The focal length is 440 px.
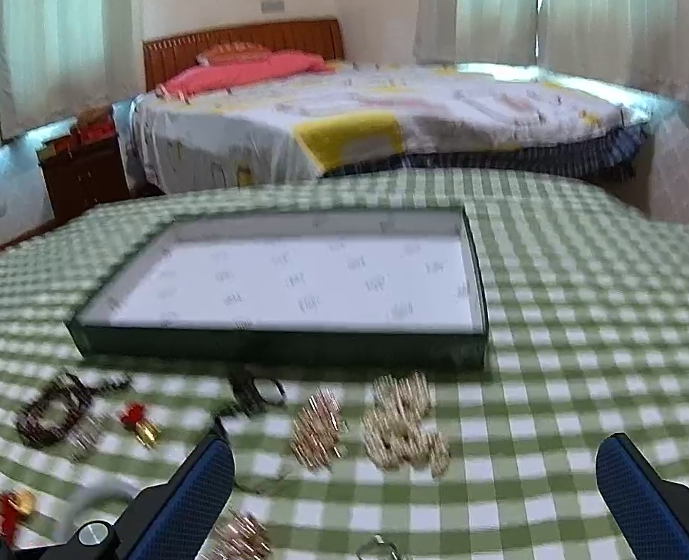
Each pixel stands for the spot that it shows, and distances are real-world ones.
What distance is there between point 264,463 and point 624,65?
1.755m

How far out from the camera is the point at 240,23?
8.079ft

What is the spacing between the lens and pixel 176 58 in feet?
7.481

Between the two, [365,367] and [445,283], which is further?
[445,283]

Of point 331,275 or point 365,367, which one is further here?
point 331,275

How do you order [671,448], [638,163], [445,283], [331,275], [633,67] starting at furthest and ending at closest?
[638,163] → [633,67] → [331,275] → [445,283] → [671,448]

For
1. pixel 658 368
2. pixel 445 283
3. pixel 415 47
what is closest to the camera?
pixel 658 368

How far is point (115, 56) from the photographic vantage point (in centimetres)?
202.6

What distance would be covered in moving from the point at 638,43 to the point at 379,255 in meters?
1.542

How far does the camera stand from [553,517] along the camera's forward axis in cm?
17.2

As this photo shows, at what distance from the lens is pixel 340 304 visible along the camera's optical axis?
35.5cm

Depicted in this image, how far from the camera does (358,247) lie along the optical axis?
0.441m

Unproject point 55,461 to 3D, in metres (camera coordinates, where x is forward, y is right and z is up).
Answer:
(0.231, -0.202, -0.113)

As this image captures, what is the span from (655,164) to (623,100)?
0.956ft

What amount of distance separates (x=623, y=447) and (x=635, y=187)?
6.096 ft

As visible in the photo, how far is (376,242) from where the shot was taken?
44.5 cm

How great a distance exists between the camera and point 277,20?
101.74 inches

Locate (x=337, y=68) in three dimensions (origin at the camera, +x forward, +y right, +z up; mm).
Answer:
(2442, -84, 1276)

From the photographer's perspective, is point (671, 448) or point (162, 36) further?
point (162, 36)

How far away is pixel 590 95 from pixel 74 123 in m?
2.472

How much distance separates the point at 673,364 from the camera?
24.8 cm

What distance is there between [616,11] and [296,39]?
2.057m

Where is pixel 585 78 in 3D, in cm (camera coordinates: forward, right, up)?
(145.4, 93.0, 84.6)
